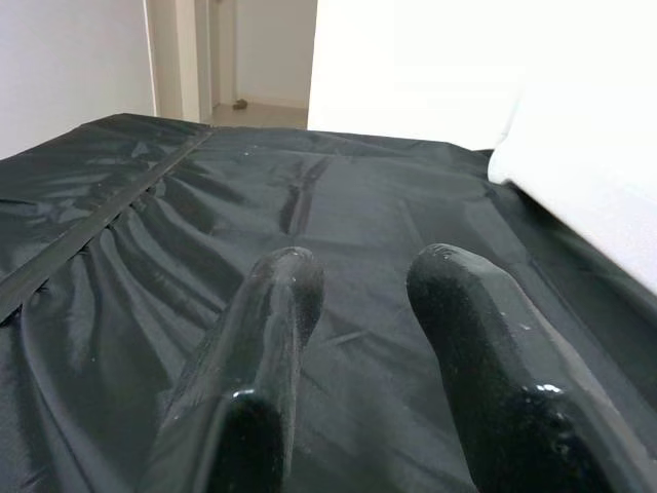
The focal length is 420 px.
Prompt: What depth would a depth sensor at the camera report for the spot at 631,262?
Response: Roughly 11.7 in.

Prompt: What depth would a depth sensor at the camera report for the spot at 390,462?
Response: Roughly 6.3 in.

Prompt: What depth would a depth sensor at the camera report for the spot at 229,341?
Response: Roughly 2.5 in.

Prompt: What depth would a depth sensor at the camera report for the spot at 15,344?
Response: Roughly 7.4 in.

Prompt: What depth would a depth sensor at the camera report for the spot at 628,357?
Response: Roughly 9.2 in.

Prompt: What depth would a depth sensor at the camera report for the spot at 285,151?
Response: Roughly 18.4 in.

